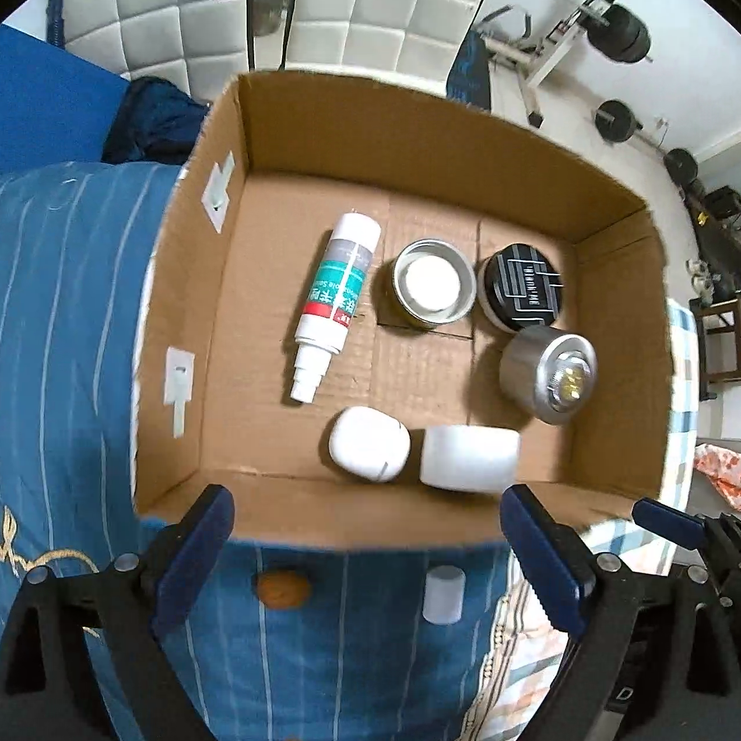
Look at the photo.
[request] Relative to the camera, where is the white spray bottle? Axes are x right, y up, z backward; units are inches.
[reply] [-0.9, 2.0, -8.7]
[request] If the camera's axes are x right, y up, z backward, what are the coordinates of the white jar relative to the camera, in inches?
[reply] [2.5, -1.7, -8.3]
